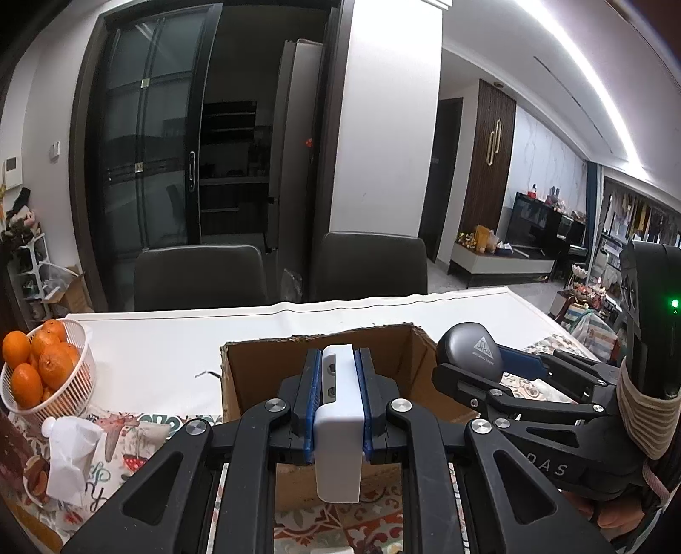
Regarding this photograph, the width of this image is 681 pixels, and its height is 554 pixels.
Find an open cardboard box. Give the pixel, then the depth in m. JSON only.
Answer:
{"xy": [264, 366], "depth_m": 0.275}

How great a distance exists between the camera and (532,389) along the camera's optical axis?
0.398 meters

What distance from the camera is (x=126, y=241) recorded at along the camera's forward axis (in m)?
1.156

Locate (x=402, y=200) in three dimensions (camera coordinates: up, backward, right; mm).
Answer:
(522, -1445, 378)

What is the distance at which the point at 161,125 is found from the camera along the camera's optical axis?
930 mm

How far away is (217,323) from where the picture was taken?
51.2cm

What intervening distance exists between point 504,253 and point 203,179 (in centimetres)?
357.6

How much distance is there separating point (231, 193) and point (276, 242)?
5.653ft

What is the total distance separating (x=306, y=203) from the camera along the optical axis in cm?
150.9

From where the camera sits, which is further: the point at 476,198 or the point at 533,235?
the point at 533,235

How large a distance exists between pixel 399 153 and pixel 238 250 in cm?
112.5

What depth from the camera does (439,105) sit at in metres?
2.525

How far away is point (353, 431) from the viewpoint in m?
0.073

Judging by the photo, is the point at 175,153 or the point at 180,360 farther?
the point at 175,153

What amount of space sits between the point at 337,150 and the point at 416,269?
30.57 inches

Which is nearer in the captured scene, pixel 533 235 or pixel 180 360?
pixel 180 360

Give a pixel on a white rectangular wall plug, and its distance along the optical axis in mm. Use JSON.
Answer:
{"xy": [339, 426], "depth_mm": 73}

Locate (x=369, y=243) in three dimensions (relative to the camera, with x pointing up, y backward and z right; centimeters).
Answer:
(14.8, -81.9, 10.0)

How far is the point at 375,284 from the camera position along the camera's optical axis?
32.60 inches

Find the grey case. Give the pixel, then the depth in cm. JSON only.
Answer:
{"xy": [468, 350], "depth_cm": 14.1}
